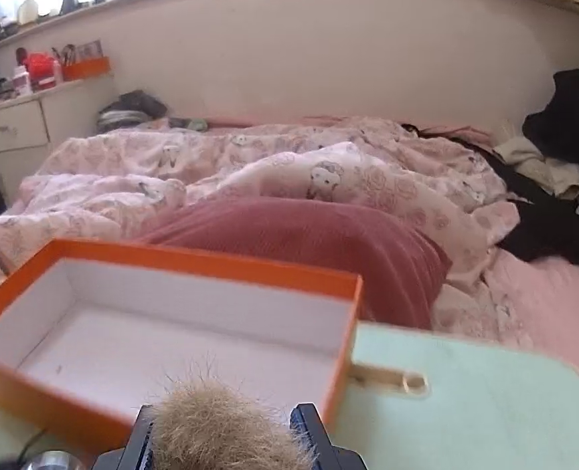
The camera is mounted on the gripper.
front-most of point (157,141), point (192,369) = point (192,369)
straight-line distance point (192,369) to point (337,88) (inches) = 48.7
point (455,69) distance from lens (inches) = 46.4
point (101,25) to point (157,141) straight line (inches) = 33.8
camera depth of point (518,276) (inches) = 26.4
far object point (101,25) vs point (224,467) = point (101,25)
